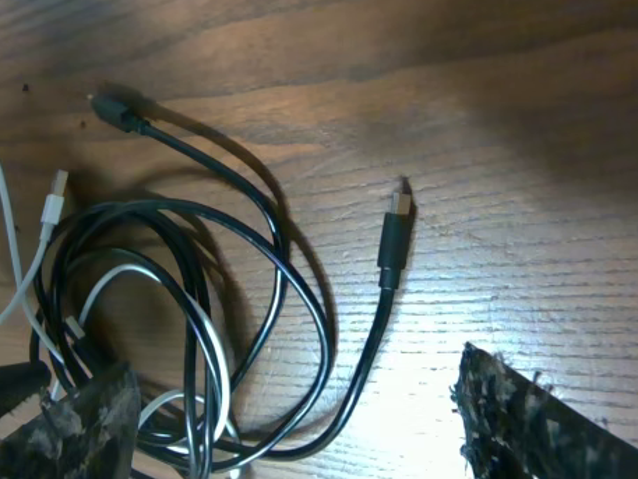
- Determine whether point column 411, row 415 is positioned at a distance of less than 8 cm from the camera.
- Nope.
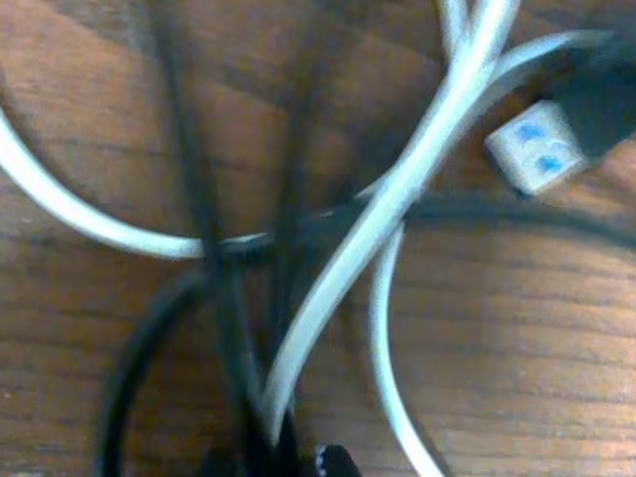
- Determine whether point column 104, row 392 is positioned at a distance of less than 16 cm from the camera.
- Yep.
